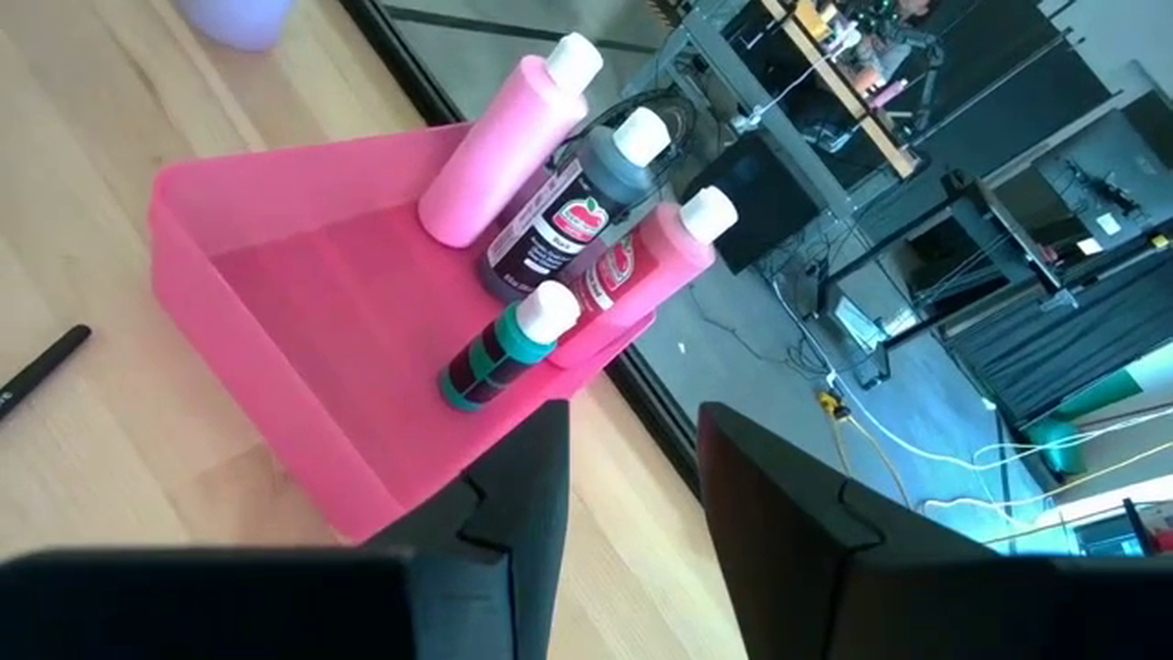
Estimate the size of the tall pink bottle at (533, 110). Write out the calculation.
True span: about 16.3 cm
Endpoints: (428, 230), (590, 46)
Span in the image = sqrt((590 - 428)^2 + (230 - 46)^2) = 245 px
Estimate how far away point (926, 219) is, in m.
2.879
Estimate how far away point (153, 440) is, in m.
0.248
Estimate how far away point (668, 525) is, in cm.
42.0
